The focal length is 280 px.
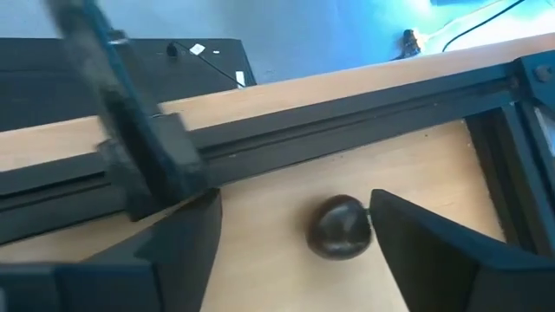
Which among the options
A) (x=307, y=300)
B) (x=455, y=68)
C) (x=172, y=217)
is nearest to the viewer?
(x=172, y=217)

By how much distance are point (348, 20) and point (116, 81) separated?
1.23 metres

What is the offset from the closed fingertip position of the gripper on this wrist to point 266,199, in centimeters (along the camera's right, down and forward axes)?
(-1.6, 0.0, 1.1)

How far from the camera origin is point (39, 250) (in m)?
0.09

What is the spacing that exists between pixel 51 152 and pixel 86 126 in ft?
0.04

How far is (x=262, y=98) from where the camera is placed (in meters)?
0.12

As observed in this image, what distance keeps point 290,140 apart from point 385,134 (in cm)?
4.4

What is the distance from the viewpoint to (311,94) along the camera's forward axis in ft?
0.40

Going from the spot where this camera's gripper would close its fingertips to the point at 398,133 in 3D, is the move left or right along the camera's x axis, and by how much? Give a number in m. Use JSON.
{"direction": "right", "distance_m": 0.041}

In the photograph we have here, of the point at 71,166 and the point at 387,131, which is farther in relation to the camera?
the point at 387,131

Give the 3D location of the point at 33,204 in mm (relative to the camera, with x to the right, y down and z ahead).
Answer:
(-76, 15, 85)

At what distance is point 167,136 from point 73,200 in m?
0.04

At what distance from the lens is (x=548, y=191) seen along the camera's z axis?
134 millimetres

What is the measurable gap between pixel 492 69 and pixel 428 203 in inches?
2.86

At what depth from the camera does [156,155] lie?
8.5 cm

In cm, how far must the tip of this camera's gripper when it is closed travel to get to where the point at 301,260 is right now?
2.8

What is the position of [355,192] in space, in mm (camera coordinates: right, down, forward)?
(36, 17, 130)

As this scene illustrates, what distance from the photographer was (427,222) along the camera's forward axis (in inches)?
2.89

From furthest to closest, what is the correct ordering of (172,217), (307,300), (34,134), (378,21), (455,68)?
(378,21), (455,68), (307,300), (34,134), (172,217)

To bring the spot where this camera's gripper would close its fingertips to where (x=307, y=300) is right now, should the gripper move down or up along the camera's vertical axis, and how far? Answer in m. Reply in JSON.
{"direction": "down", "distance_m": 0.043}

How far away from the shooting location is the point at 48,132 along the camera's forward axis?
0.10 meters

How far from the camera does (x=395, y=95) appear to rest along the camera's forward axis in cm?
12.1

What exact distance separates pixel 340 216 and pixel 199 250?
56mm

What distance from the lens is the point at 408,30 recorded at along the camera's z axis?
3.980ft

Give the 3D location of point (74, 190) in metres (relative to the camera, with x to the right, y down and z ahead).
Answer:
(-0.065, 0.011, 0.088)

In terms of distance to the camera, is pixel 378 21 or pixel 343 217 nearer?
pixel 343 217

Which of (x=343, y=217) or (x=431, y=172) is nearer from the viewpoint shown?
(x=343, y=217)
